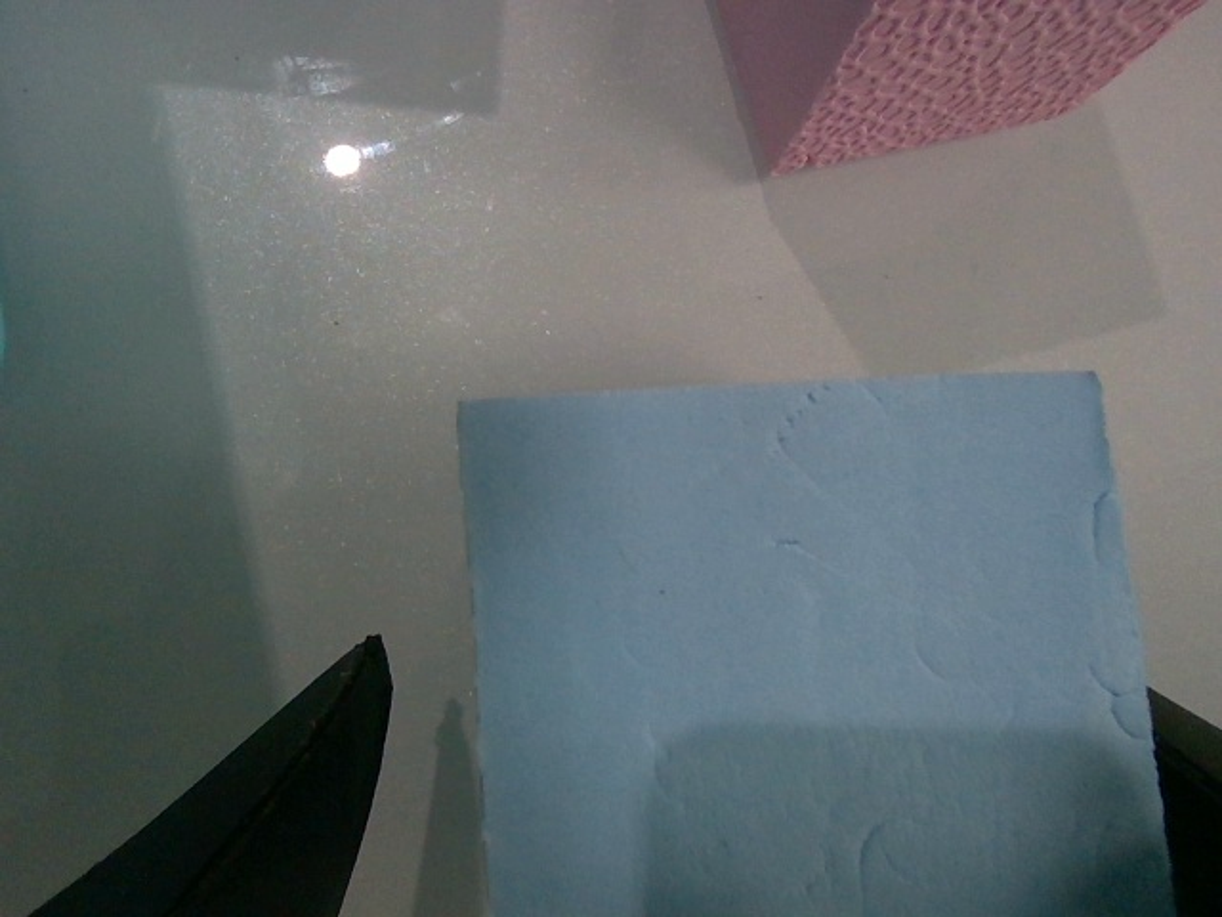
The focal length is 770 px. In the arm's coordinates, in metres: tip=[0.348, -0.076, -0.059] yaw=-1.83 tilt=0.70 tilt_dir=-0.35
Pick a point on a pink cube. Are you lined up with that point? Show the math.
Pink cube: at (917, 79)
Spot straight below the gripper: (677, 629)
Offset right in the image ≈ 0.033 m
Offset up in the image ≈ 0.080 m
Image right, in the arm's axes = (cos(yaw), sin(yaw)) = (cos(-1.83), sin(-1.83)) = (-0.256, -0.967)
Image up, in the arm's axes = (-sin(yaw), cos(yaw)) = (0.967, -0.256)
Move = offset right × image right + offset up × image up = 0.033 × (-0.256, -0.967) + 0.080 × (0.967, -0.256) = (0.069, -0.052) m
New position = tip + move = (0.348, -0.076) + (0.069, -0.052) = (0.417, -0.128) m
Length of the move = √(0.069² + (-0.052)²) = 0.086 m
Lined up (within 0.02 m)? 0.086 ≥ 0.02, so no
